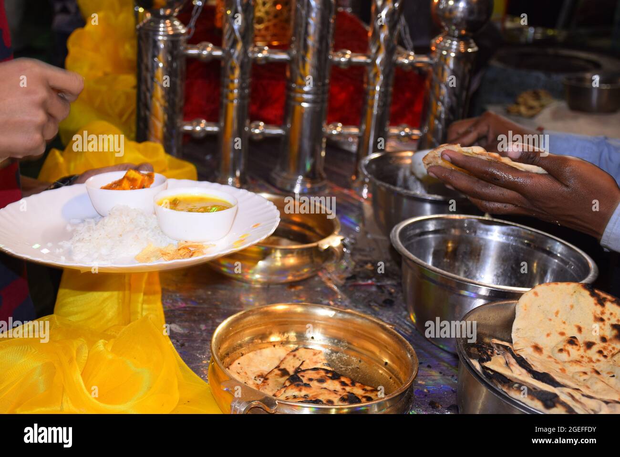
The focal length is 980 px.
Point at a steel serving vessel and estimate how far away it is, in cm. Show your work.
Location: (315, 331)
Endpoints: (211, 351), (417, 363)
Apparent size = sqrt((417 - 211)**2 + (363 - 351)**2) = 206 px
Actual size ~ 23.8 cm
Distance from the camera = focal length * actual size / apparent size = 980 * 23.8 / 206 = 113.2 cm
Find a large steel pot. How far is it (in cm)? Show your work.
Location: (477, 266)
Endpoints: (402, 274), (586, 255)
Apparent size = sqrt((586 - 402)**2 + (274 - 255)**2) = 185 px
Actual size ~ 24.0 cm
Distance from the camera = focal length * actual size / apparent size = 980 * 24.0 / 185 = 127.1 cm
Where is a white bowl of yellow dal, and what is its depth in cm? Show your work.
Location: (195, 213)
Endpoints: (155, 211), (235, 215)
Apparent size = sqrt((235 - 155)**2 + (215 - 211)**2) = 80 px
Actual size ~ 9.2 cm
Distance from the camera = focal length * actual size / apparent size = 980 * 9.2 / 80 = 112.7 cm
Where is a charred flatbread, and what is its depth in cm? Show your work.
Location: (332, 383)
Endpoints: (290, 377), (378, 392)
Apparent size = sqrt((378 - 290)**2 + (392 - 377)**2) = 89 px
Actual size ~ 9.8 cm
Distance from the camera = focal length * actual size / apparent size = 980 * 9.8 / 89 = 107.9 cm
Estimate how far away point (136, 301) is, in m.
1.221
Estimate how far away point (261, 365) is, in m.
1.111
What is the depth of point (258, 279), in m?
1.289
